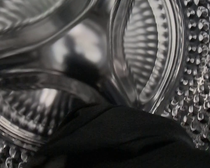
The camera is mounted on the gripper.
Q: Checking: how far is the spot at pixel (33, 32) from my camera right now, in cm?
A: That's 12 centimetres.
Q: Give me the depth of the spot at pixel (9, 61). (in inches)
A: Close to 5 inches.
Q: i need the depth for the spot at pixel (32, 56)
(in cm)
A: Depth: 14 centimetres.
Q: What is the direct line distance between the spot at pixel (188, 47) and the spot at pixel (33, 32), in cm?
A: It's about 32 centimetres.
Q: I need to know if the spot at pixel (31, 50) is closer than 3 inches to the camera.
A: No.
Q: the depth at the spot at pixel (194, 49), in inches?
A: The camera is 8 inches from the spot at pixel (194, 49).
